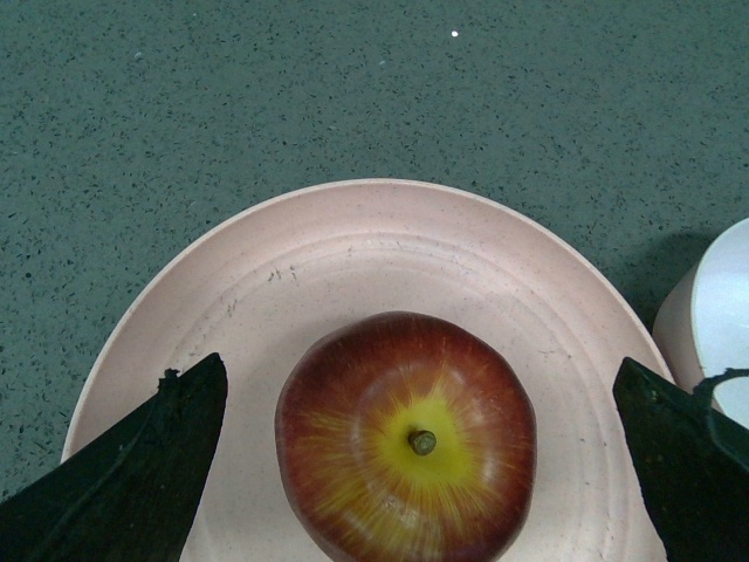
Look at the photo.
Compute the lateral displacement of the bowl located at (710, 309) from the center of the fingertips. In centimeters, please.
About 14.4 cm right, I think.
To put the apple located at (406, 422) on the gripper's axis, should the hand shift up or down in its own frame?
It's down.
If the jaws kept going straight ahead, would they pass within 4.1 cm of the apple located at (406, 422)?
yes
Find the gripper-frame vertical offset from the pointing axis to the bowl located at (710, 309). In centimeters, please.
Move the gripper 4.8 cm down.
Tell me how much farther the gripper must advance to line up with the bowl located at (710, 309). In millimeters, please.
Around 99 mm to go.
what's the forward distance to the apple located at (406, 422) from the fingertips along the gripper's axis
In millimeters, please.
About 8 mm, forward only.
